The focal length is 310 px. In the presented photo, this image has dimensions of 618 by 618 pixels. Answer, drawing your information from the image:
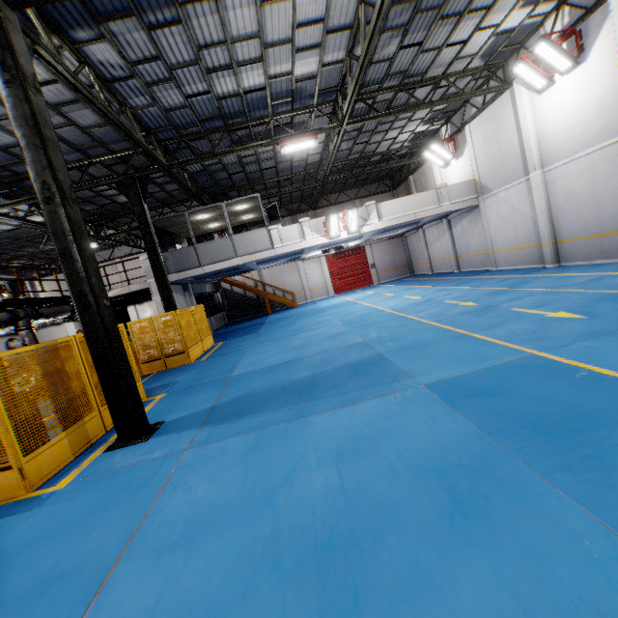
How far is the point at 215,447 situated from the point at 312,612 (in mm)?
3098

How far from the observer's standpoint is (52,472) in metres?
5.34

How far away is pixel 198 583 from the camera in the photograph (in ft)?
8.30

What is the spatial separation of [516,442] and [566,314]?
5.21 m

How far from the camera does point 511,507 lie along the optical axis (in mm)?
2492

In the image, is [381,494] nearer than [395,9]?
Yes

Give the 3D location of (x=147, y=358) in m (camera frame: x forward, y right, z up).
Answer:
(12.70, -6.65, -2.04)

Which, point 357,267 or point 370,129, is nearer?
point 370,129

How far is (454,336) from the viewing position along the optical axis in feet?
23.9

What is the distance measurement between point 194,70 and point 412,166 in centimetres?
1879

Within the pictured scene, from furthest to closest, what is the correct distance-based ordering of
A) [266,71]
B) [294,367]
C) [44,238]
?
[44,238] > [266,71] > [294,367]

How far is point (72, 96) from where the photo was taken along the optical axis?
9250 millimetres

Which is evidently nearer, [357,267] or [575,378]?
[575,378]

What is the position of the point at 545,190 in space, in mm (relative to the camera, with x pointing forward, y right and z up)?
(12977, 9915, 4968)

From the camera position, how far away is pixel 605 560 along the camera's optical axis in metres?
1.96

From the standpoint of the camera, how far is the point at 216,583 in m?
2.49

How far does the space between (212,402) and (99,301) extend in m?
3.11

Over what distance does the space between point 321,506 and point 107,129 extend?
548 inches

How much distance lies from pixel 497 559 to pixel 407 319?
343 inches

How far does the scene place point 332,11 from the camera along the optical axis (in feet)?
28.2

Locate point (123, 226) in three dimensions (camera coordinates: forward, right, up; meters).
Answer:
(22.44, -13.50, 6.00)

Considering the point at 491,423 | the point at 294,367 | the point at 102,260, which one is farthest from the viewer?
the point at 102,260

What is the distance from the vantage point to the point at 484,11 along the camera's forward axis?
1002 centimetres
